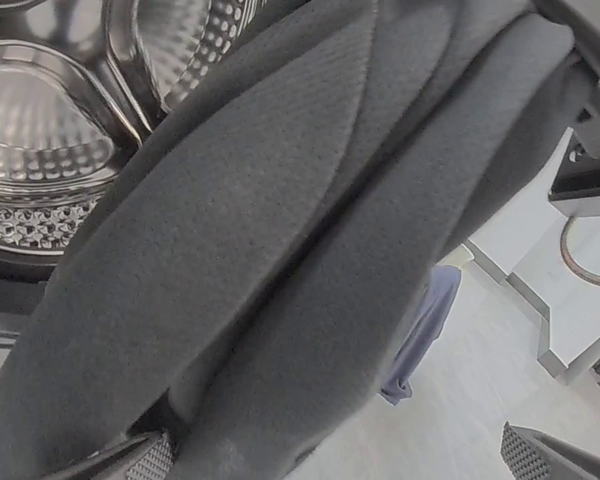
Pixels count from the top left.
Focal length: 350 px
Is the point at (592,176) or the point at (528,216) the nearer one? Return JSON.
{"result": "point at (592,176)"}
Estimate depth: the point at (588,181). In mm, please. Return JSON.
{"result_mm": 108}
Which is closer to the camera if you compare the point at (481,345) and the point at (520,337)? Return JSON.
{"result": "point at (481,345)"}
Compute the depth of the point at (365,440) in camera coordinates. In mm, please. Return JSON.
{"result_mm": 664}
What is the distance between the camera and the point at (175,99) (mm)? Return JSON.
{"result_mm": 483}
